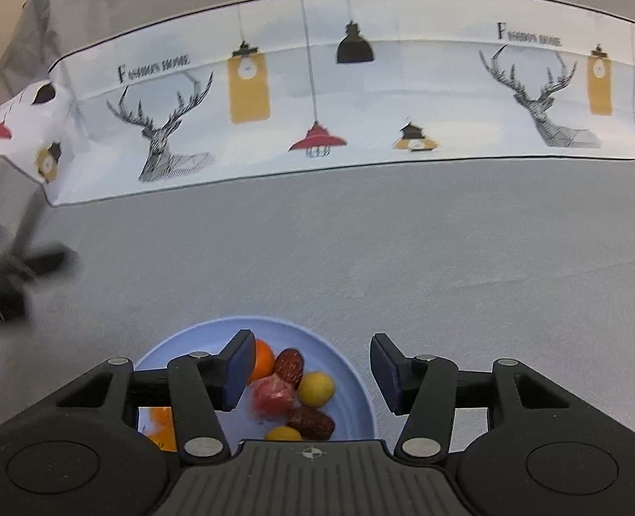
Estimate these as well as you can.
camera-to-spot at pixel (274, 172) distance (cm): 47.3
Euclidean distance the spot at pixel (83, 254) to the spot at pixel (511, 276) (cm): 48.7
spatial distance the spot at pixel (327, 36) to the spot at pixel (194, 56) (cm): 20.9
